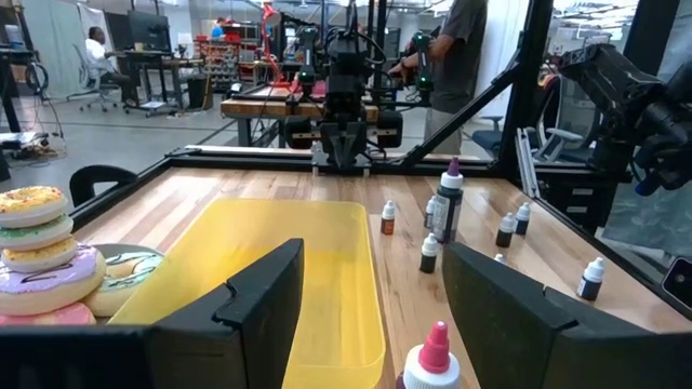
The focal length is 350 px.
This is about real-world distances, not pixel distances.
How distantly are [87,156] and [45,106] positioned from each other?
178.7cm

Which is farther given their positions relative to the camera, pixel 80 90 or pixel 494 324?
pixel 80 90

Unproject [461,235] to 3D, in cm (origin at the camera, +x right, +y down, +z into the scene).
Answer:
(15.9, 5.2, 49.6)

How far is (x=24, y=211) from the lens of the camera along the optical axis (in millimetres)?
268

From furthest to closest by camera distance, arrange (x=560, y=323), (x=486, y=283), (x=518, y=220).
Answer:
(x=518, y=220), (x=486, y=283), (x=560, y=323)

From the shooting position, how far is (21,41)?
3.37 m

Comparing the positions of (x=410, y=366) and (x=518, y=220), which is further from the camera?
(x=518, y=220)

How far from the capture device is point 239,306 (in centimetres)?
6.4

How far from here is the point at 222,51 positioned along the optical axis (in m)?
3.61

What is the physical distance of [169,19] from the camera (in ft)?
13.71

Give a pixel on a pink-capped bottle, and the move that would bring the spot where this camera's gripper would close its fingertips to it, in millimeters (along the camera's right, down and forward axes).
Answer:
(434,362), offset (34, 66, 70)

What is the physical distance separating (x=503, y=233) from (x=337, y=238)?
224 millimetres

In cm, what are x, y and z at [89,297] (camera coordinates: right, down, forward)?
(-23.2, 8.9, 31.0)

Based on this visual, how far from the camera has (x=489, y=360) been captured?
0.08 m

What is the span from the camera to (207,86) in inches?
152.29

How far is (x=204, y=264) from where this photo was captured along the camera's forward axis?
39.5cm

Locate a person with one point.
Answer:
(460, 43)

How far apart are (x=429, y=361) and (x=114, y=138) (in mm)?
4003

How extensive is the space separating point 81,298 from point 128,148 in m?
3.35
